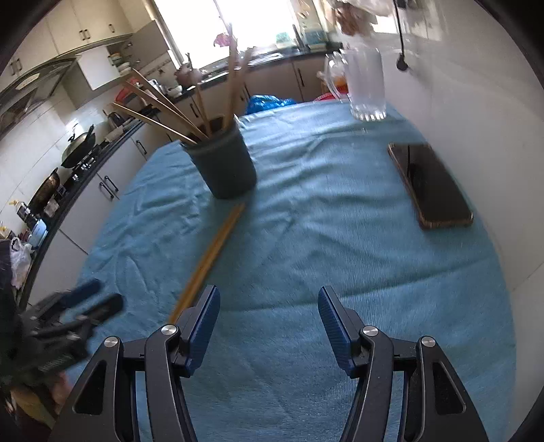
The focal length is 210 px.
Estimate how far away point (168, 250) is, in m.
0.270
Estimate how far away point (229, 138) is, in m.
0.230
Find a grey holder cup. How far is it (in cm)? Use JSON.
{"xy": [221, 158], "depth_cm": 24.3}
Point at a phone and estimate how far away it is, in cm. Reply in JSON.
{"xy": [441, 204], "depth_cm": 17.8}
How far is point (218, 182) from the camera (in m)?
0.273
